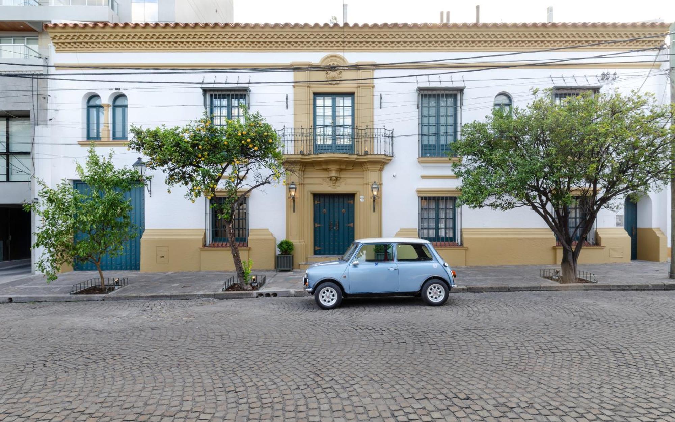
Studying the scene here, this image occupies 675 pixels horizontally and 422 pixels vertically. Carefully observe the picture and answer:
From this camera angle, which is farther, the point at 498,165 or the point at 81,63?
the point at 81,63

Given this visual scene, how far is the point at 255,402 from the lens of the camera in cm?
371

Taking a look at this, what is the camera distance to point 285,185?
509 inches

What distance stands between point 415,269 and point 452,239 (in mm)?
6223

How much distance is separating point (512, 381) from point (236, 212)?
11.2 m

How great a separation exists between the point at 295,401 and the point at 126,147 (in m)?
12.6

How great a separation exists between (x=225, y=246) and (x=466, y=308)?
8830 mm

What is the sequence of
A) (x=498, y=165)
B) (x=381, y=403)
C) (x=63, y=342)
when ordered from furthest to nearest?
(x=498, y=165) → (x=63, y=342) → (x=381, y=403)

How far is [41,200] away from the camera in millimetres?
12719

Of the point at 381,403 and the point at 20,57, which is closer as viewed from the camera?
the point at 381,403

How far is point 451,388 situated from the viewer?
396 centimetres

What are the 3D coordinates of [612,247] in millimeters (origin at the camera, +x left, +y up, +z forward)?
(-10488, -1378, 13336)

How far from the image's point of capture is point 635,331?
5812mm

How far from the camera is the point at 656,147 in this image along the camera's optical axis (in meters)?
9.04

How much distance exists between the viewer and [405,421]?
3340 mm

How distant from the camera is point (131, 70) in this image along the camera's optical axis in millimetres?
13023

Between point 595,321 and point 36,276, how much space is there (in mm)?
16663

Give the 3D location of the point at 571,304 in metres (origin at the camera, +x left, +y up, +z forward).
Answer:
(-5.24, -2.10, 7.82)

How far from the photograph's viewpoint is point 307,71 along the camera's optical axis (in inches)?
519

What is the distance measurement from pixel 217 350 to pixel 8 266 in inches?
661

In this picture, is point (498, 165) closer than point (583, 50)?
Yes

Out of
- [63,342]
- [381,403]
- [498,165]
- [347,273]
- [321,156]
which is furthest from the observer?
[321,156]

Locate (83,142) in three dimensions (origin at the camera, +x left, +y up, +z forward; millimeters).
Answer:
(9394, 2547, 12930)
